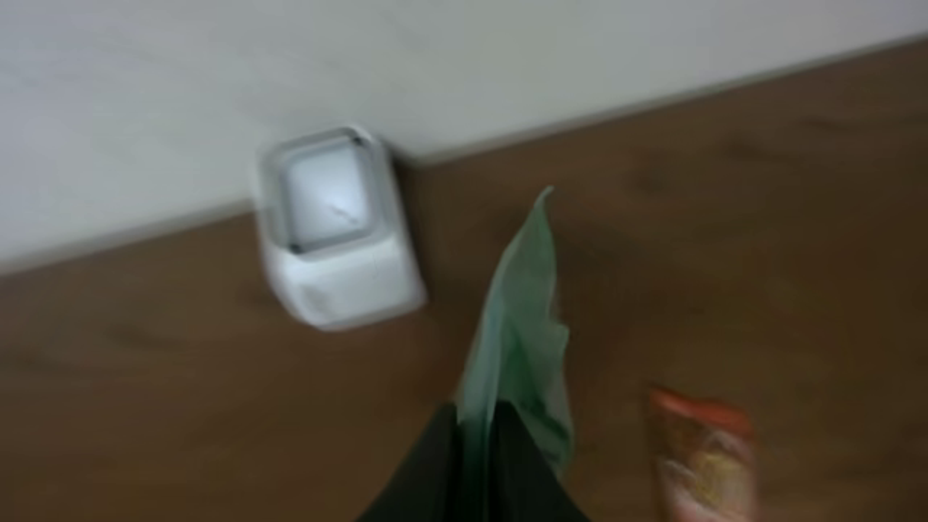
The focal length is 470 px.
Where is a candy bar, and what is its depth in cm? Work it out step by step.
Location: (699, 451)
Edges: (651, 454), (756, 454)
Size in pixels = 756 − 651 = 105 px
True size ≈ 6.2 cm
Distance = focal length × true size ÷ size in pixels = 470 × 6.2 ÷ 105 = 27.8 cm
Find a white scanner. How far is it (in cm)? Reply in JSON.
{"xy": [337, 225], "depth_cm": 31.2}
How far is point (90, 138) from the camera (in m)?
0.347
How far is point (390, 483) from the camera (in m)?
0.063
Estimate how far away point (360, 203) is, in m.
0.315
